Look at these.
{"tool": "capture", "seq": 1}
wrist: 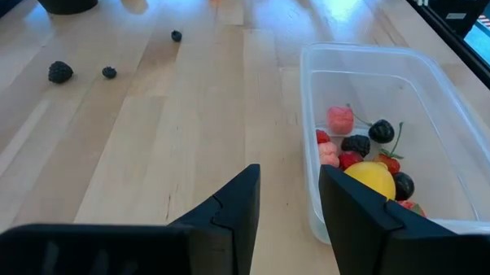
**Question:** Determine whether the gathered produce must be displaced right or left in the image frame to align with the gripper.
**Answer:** Left

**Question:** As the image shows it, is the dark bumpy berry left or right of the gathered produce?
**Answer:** Left

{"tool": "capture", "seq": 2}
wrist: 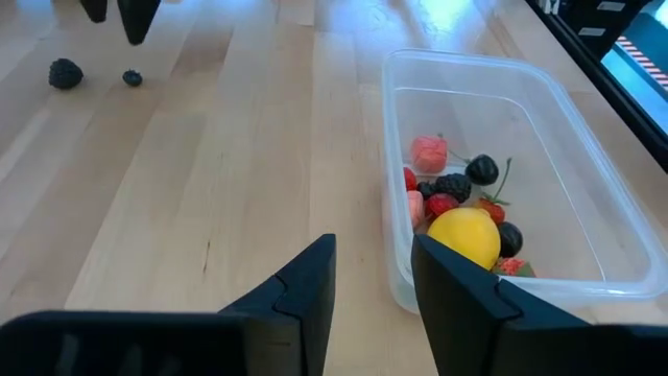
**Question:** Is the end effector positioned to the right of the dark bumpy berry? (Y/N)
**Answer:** Y

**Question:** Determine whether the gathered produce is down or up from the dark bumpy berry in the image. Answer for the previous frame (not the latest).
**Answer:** Down

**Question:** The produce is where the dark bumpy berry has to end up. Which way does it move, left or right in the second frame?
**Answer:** Right

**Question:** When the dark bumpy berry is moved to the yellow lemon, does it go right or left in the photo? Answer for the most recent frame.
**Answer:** Right

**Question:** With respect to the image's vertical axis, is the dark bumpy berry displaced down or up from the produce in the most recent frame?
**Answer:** Up

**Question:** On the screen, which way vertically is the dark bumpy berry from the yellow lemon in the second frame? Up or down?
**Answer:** Up

